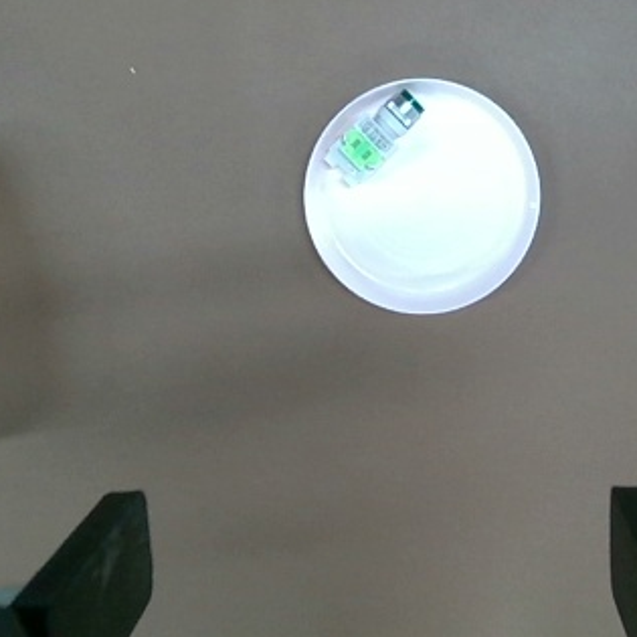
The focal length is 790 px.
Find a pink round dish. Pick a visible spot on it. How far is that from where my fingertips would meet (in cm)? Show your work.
Where the fingertips would meet: at (380, 504), depth ≈ 16.4 cm
Pink round dish: at (447, 239), depth ≈ 62.9 cm
Forward = object depth − fingertip depth = 62.9 − 16.4 = 46.5 cm
Right of the fingertips ≈ 2.4 cm
Down from the fingertips ≈ -4.4 cm
Distance = √(forward² + right² + down²) = √(46.5² + 2.4² + (-4.4)²) = 46.8 cm
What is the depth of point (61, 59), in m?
0.617
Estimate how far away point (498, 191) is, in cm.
62.6
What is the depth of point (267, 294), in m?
0.636
